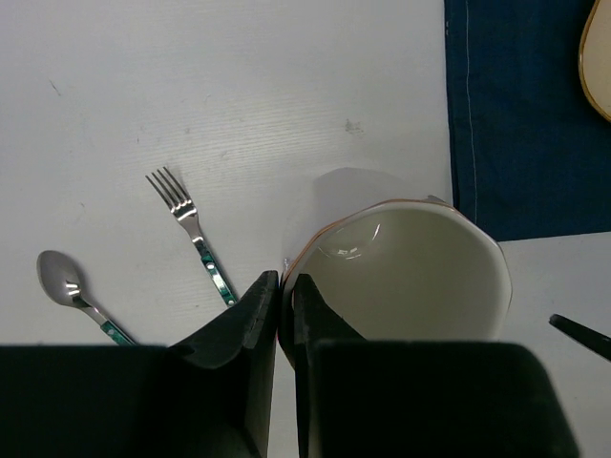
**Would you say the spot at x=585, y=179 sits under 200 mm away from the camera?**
no

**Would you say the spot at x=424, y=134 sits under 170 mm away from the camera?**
no

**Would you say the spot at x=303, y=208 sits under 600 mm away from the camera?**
yes

